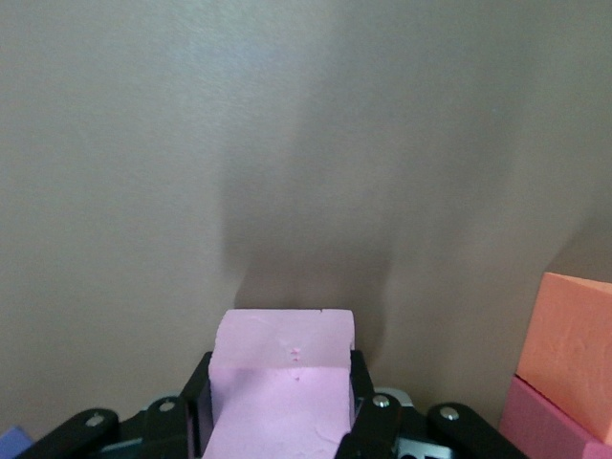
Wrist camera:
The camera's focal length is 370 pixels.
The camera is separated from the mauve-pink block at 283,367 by 14.0 cm.
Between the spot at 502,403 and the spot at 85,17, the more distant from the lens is the spot at 502,403.
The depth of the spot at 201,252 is 19.1 cm.
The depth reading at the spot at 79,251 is 18.8 cm.
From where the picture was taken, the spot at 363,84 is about 18.5 cm away.
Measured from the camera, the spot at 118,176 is 18.4 cm away.
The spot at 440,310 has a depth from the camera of 20.4 cm.
